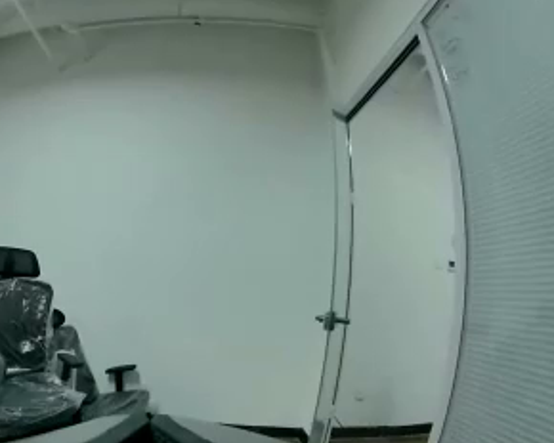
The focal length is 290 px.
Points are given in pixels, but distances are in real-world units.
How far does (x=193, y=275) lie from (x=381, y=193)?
130.4 centimetres

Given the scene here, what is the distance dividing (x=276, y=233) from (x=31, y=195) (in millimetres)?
1813

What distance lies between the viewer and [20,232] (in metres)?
1.525

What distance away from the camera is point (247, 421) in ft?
5.608

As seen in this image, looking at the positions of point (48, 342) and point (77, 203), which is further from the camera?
point (77, 203)

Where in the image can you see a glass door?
[333, 254]

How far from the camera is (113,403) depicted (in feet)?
4.040

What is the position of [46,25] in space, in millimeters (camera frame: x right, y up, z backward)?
(-1675, 1783, -1734)

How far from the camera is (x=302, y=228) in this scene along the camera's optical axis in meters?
2.073

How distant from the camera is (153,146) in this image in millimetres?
1945

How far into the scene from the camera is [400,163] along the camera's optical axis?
197.2 centimetres

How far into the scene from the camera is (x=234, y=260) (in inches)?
75.21

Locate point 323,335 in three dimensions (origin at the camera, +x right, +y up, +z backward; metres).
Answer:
(0.349, -0.747, -1.960)

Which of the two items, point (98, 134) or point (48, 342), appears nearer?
point (48, 342)

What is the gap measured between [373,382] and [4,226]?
9.601 ft

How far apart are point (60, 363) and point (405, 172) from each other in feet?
7.537

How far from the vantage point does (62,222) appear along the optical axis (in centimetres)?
163.9
